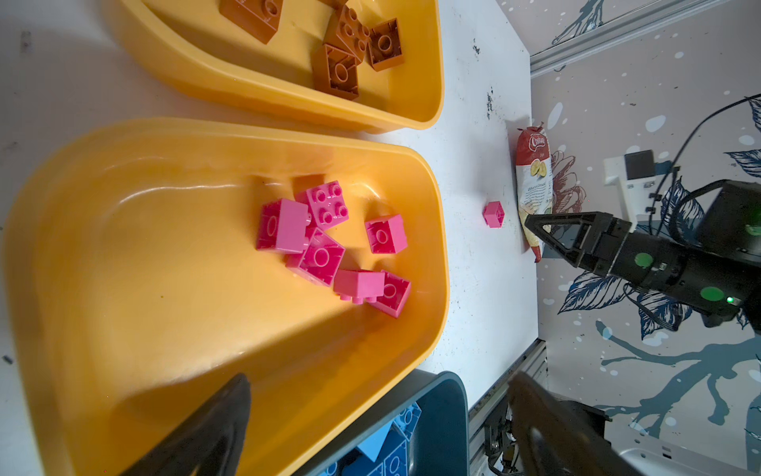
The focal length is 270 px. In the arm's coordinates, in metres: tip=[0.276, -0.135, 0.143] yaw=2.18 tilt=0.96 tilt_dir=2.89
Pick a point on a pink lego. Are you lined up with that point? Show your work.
Pink lego: at (387, 237)
Spot straight below the gripper: (242, 326)
Error right in the image ≈ 0.116 m
Error up in the image ≈ 0.062 m
Image right, in the arm's axes = (cos(yaw), sin(yaw)) = (cos(2.18), sin(2.18)) = (-0.572, 0.820)
Image up, in the arm's axes = (-sin(yaw), cos(yaw)) = (-0.820, -0.572)
Move = error right × image right + error up × image up = 0.116 × (-0.572, 0.820) + 0.062 × (-0.820, -0.572) = (-0.117, 0.060) m
Goal = tip + move = (0.276, -0.135) + (-0.117, 0.060) = (0.159, -0.075) m
Length of the move = √((-0.117)² + 0.060²) = 0.131 m
Lined up (within 0.02 m)? 0.131 ≥ 0.02, so no
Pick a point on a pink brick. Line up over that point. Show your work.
Pink brick: at (283, 222)
Spot straight below the gripper: (242, 326)
Error right in the image ≈ 0.009 m
Error up in the image ≈ 0.063 m
Image right, in the arm's axes = (cos(yaw), sin(yaw)) = (cos(2.18), sin(2.18)) = (-0.572, 0.820)
Image up, in the arm's axes = (-sin(yaw), cos(yaw)) = (-0.820, -0.572)
Move = error right × image right + error up × image up = 0.009 × (-0.572, 0.820) + 0.063 × (-0.820, -0.572) = (-0.057, -0.029) m
Goal = tip + move = (0.276, -0.135) + (-0.057, -0.029) = (0.219, -0.164) m
Length of the move = √((-0.057)² + (-0.029)²) = 0.064 m
Lined up before moving (within 0.02 m)? 0.064 ≥ 0.02, so no
